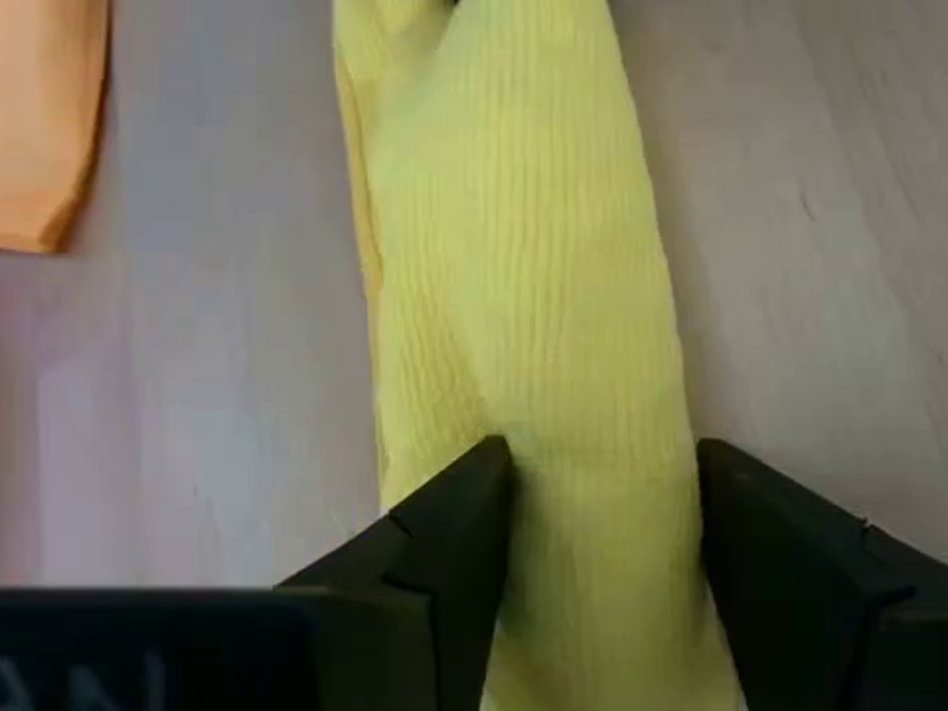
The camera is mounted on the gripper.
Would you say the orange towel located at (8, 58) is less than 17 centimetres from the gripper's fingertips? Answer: No
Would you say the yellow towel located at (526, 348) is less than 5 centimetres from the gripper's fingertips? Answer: Yes
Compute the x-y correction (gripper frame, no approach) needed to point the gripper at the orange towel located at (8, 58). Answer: Left 19.3 centimetres, up 7.9 centimetres
